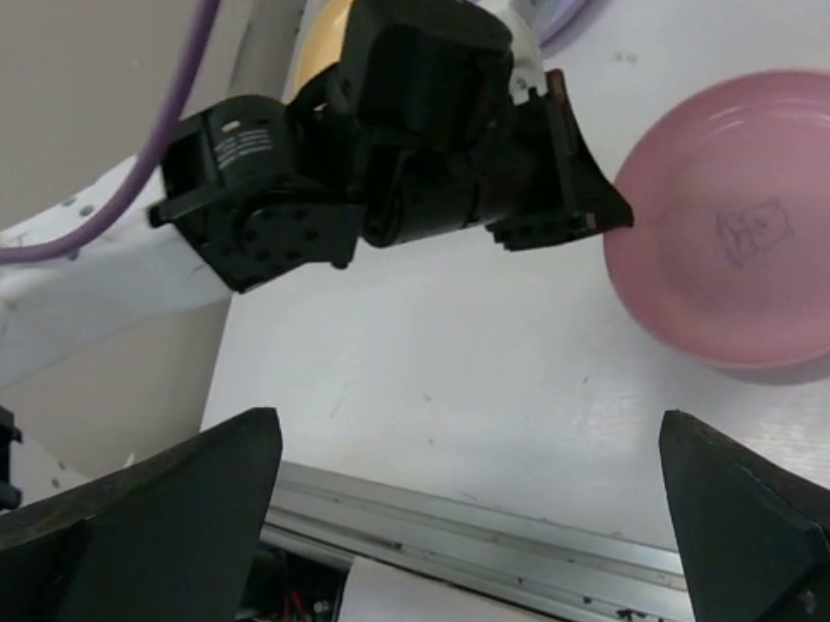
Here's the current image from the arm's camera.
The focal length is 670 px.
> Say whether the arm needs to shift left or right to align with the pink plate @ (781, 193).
Right.
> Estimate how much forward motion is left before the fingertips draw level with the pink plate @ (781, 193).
That'd be 27.9 centimeters.
